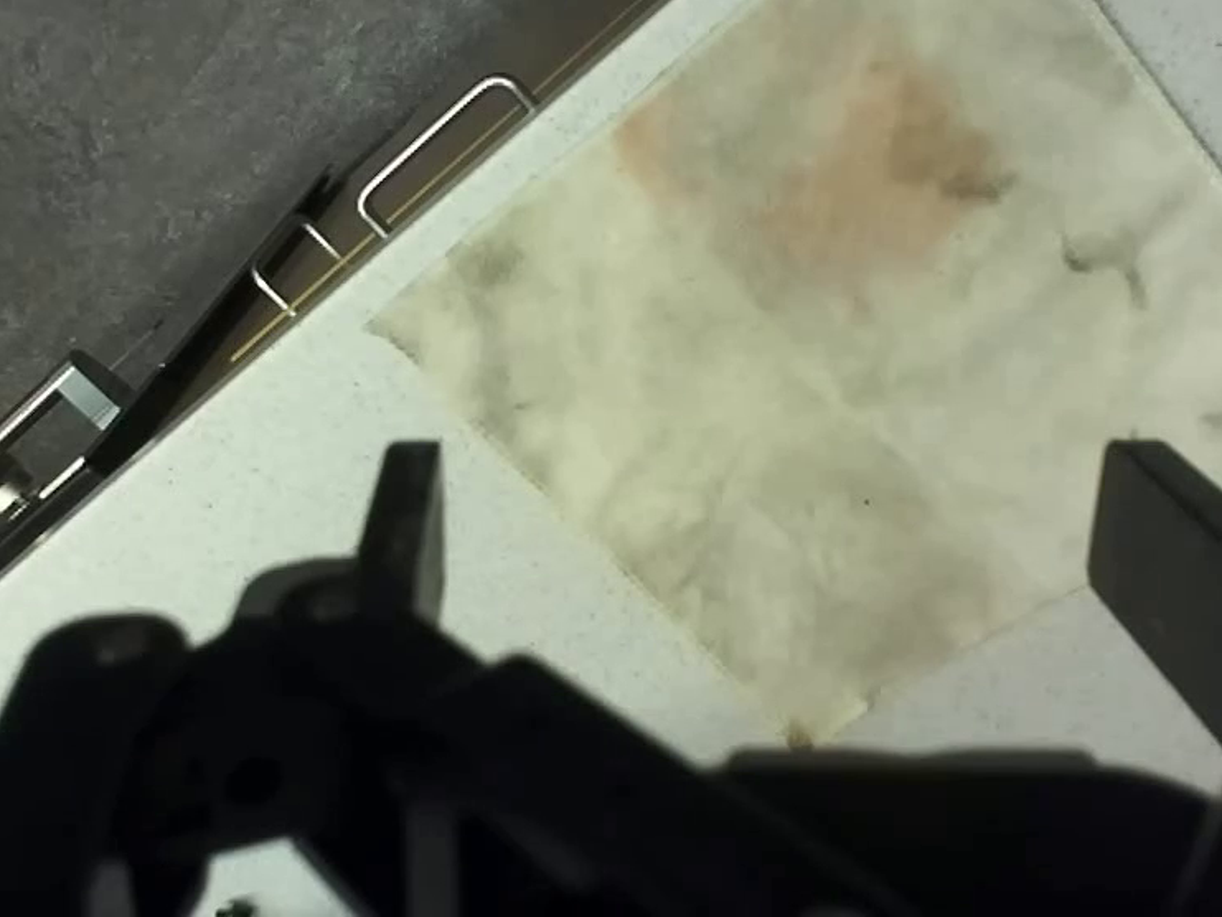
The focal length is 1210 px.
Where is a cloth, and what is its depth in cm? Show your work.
Position in the image: (894, 271)
Edge pixels: (602, 540), (1180, 121)
Apparent span = √((1180 − 602)² + (540 − 121)²) = 714 px
Real span ≈ 28.7 cm
Distance from the camera = focal length × real span ÷ apparent span = 1210 × 28.7 ÷ 714 = 48.6 cm
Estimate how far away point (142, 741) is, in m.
0.10
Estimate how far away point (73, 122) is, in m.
1.45
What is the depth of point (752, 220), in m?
0.47
